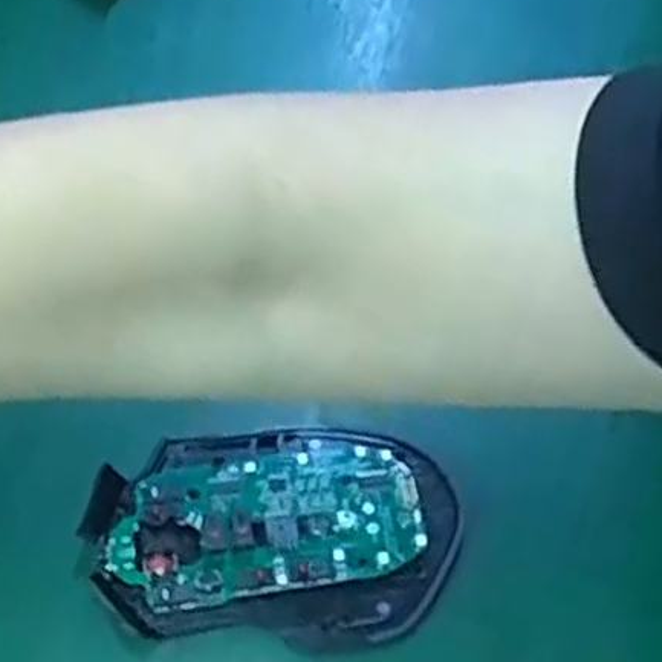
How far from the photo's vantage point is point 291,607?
32.0 centimetres

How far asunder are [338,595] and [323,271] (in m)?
0.148

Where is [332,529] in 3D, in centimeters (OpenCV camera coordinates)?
(0.0, 6.2, 33.1)

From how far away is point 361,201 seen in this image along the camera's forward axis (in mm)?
201

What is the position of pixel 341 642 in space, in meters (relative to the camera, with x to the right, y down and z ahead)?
(0.003, 0.097, 0.326)

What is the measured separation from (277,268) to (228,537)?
13.7 centimetres

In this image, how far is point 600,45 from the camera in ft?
2.146

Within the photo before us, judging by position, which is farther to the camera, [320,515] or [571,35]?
[571,35]

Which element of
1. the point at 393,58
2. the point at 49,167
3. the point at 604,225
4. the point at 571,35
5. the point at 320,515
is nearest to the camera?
the point at 604,225

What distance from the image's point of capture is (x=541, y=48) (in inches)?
26.02

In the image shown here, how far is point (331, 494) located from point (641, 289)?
170mm

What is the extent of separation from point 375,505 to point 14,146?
172 mm

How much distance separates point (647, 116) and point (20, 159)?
0.117 m

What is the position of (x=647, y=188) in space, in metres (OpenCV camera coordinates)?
(0.051, -0.023, 0.181)

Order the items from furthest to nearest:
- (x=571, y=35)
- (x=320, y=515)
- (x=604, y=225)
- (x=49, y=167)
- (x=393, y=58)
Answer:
1. (x=571, y=35)
2. (x=393, y=58)
3. (x=320, y=515)
4. (x=49, y=167)
5. (x=604, y=225)

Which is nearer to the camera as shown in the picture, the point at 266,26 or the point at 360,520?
the point at 360,520

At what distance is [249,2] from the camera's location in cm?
45.2

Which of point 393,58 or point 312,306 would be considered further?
point 393,58

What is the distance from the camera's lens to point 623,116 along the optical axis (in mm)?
192

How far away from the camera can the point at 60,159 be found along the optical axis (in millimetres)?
210

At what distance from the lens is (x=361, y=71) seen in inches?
17.41

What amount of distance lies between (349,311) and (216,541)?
0.442ft

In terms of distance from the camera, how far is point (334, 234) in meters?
0.204
